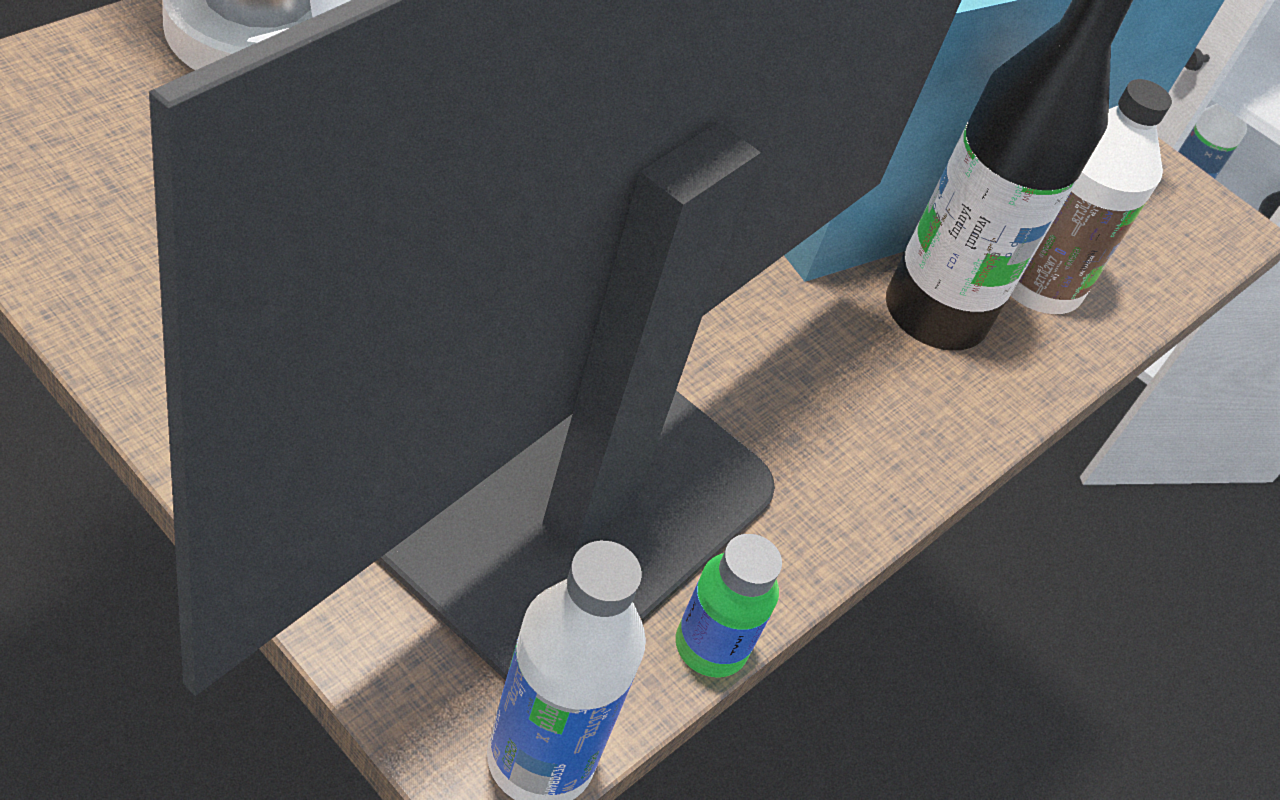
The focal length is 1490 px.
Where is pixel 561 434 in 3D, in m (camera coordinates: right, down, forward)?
(-0.047, 0.021, 0.885)

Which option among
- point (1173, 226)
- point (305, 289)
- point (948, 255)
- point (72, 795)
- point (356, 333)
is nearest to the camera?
point (305, 289)

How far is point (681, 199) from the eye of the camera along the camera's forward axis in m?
0.632

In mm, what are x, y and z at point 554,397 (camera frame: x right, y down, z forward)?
(-42, -1, 736)

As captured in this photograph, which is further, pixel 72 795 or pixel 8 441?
pixel 8 441

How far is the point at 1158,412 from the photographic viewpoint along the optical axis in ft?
6.752

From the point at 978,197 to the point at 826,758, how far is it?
1.059m

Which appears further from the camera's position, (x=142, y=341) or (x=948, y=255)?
(x=948, y=255)

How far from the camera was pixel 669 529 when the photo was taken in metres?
0.858

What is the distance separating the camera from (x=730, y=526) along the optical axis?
2.849ft

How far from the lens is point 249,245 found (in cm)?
45.3

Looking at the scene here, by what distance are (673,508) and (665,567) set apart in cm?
4.2

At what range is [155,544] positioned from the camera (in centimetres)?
180.8

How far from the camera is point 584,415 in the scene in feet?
2.493

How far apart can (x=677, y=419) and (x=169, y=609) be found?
3.452 ft

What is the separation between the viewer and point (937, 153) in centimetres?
98.5

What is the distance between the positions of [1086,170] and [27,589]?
4.323 feet
